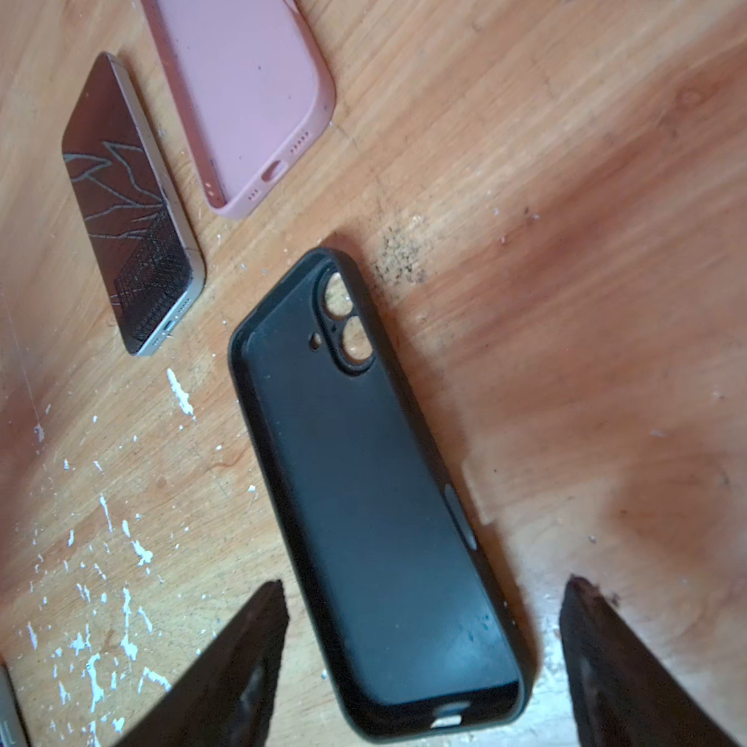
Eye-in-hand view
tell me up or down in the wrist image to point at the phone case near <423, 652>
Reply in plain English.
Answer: The answer is down.
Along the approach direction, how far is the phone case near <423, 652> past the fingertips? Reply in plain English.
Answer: About 21 millimeters, forward only.
